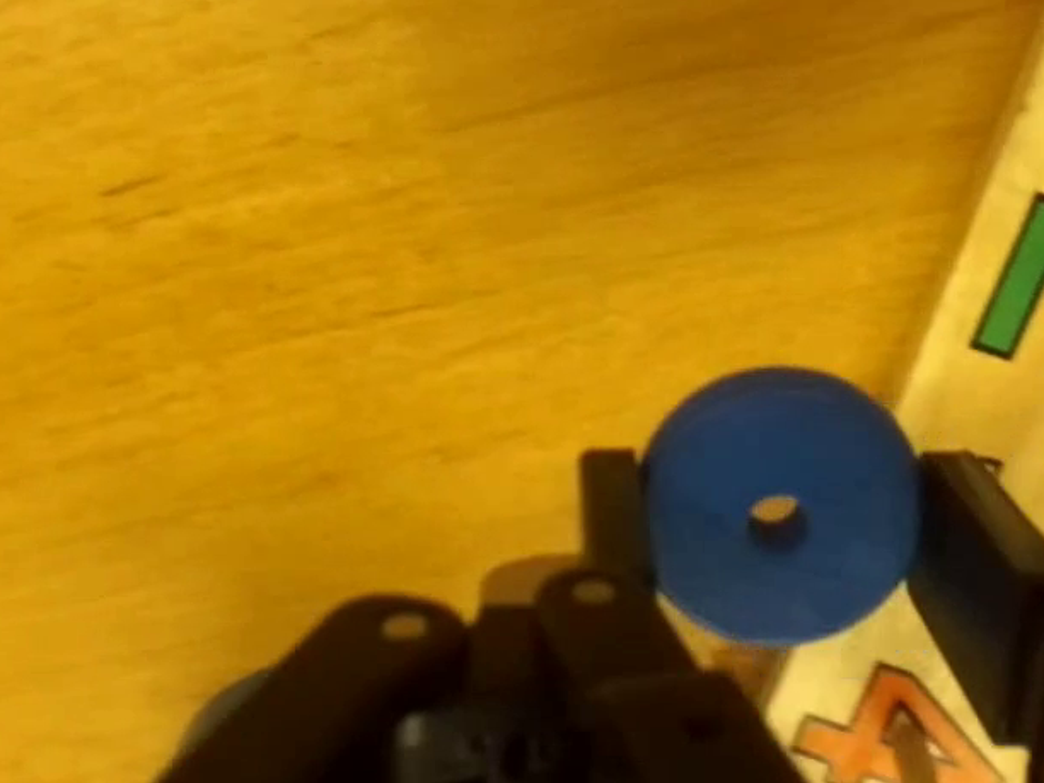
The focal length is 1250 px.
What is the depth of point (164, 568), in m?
0.26
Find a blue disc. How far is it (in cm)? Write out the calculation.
Location: (777, 456)
Opposite edges: (782, 369), (782, 645)
Apparent size = 645 - 369 = 276 px
Physical size ≈ 3.6 cm
Depth = focal length · physical size / apparent size = 1250 · 3.6 / 276 = 16.3 cm
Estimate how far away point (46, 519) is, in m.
0.26
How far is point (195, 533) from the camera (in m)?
0.26
